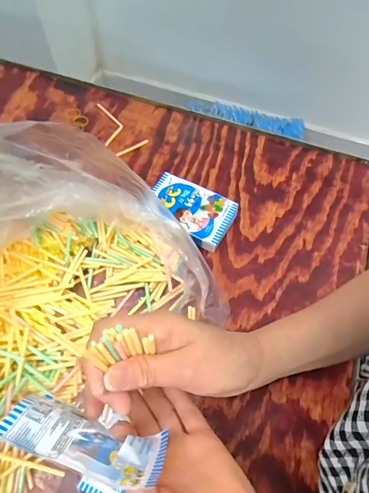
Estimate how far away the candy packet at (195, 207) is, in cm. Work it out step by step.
Edge pixels: (152, 189), (229, 228)
Physical size ≈ 11.0 cm
Size in the image = √((229 − 152)² + (228 − 189)²) = 86 px
Focal length ≈ 380 px
Distance = focal length × physical size ÷ size in the image = 380 × 11.0 ÷ 86 = 48.6 cm
